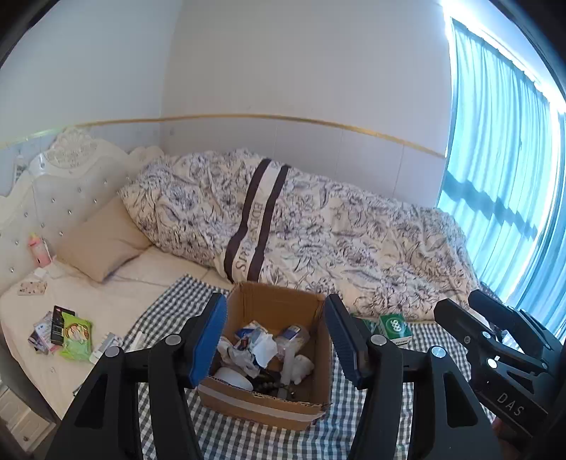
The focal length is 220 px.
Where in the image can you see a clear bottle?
(293, 333)

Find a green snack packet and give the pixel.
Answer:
(76,334)

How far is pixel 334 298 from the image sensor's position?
0.111 metres

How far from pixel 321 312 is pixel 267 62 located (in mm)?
1448

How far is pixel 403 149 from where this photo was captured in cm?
108.4

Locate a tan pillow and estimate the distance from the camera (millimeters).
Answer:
[103,243], 655 millimeters

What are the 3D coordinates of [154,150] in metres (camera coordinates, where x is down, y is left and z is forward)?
(-0.682, 0.881, 1.331)

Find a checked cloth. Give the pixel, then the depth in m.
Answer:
[169, 311], 0.553 m

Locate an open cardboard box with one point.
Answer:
(276, 406)

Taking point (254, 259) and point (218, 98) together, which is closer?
point (254, 259)

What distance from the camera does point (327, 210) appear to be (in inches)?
34.78

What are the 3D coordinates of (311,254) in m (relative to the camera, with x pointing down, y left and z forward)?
(0.041, -0.132, 0.768)

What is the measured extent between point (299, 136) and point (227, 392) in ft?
4.286

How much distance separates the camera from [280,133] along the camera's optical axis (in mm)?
1234

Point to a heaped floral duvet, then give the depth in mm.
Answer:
(318,230), 853 mm

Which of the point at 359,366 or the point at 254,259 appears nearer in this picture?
the point at 359,366

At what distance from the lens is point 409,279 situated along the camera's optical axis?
645 millimetres

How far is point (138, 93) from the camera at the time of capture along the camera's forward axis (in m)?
1.047

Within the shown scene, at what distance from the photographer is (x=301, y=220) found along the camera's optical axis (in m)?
0.865

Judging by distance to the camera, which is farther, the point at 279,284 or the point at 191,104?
the point at 191,104

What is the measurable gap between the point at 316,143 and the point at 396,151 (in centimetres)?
50.6

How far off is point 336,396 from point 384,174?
1226mm

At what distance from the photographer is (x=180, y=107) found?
1292 mm
